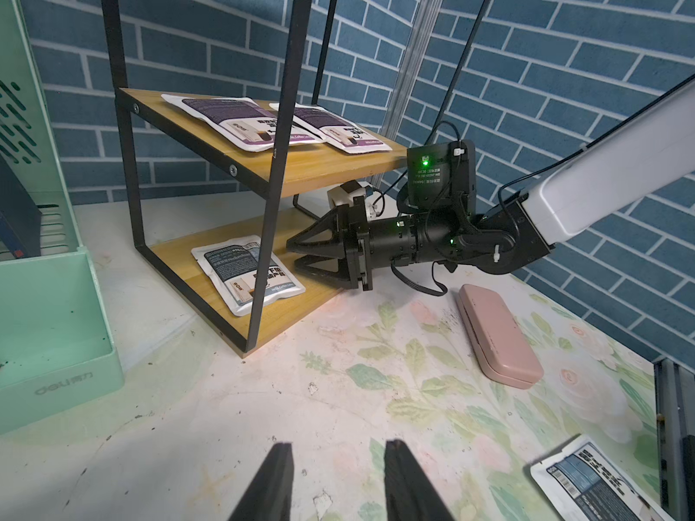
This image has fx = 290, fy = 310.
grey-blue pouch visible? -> yes
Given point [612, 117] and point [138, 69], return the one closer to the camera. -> Should be point [138, 69].
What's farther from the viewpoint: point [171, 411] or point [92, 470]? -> Point [171, 411], it's more distant.
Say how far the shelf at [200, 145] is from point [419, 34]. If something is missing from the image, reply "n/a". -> About 685 millimetres, straight-line.
